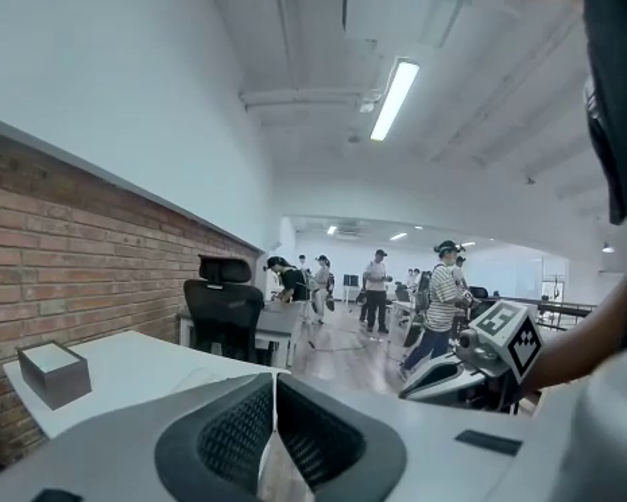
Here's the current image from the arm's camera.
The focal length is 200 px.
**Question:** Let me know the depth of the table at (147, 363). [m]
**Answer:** 0.49 m

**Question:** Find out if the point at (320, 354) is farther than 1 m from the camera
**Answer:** yes

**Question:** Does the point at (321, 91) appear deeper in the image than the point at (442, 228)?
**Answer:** no

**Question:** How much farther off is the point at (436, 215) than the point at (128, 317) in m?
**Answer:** 2.73 m

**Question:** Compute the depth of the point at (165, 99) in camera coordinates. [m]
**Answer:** 0.77 m

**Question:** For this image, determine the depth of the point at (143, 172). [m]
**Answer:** 0.71 m

